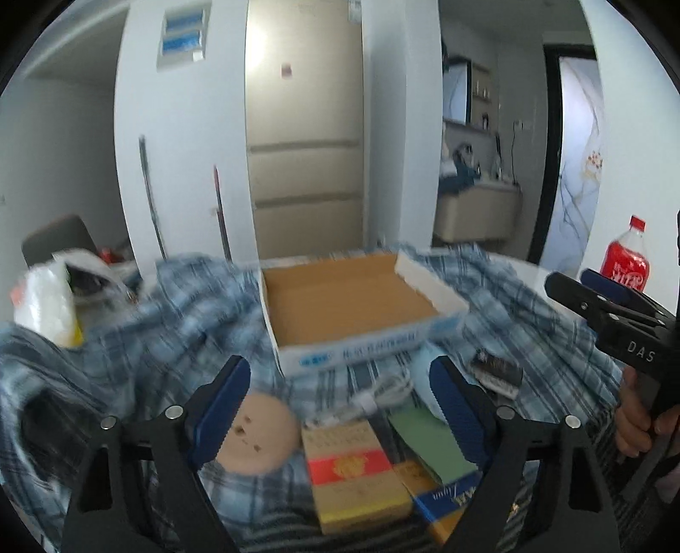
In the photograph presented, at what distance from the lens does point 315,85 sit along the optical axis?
0.867 m

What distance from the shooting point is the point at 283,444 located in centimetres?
17.7

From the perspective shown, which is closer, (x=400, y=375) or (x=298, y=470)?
(x=298, y=470)

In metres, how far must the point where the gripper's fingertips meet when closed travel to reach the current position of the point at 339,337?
0.185

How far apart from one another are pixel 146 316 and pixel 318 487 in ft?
0.982

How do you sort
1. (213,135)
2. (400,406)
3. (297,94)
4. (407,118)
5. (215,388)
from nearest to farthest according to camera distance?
(215,388), (400,406), (297,94), (407,118), (213,135)

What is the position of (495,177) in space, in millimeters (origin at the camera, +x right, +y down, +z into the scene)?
(1242, -875, 1692)

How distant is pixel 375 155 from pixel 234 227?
101.6 centimetres

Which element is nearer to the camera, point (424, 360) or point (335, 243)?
point (424, 360)

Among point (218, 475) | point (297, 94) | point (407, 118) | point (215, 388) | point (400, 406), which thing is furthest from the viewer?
point (407, 118)

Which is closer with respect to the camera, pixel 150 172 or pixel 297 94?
pixel 297 94

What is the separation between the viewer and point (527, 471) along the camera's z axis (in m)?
0.142

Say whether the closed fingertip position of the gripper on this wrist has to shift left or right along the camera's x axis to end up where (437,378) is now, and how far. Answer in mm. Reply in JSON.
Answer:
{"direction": "right", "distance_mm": 40}

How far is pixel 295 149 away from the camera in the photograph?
99.6 centimetres

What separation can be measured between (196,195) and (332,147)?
92.4 cm

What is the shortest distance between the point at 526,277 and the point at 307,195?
93.8cm

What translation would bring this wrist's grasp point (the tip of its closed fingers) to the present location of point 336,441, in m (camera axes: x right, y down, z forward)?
(-0.003, 0.080, 0.039)

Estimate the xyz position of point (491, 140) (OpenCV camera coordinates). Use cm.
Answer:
(129.3, -125.3, 169.8)

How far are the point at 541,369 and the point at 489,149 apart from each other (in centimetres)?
221.6

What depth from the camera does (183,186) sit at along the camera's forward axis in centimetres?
131.6

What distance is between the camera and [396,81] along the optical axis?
1.084 metres

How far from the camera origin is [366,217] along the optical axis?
1.823 m

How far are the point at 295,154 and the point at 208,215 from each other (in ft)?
2.595

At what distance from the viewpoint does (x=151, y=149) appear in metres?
1.122

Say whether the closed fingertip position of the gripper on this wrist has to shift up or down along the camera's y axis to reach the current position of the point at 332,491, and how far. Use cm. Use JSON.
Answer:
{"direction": "down", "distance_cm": 9.0}

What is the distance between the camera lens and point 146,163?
1151 millimetres

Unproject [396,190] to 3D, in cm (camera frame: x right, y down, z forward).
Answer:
(31.6, -54.1, 138.1)
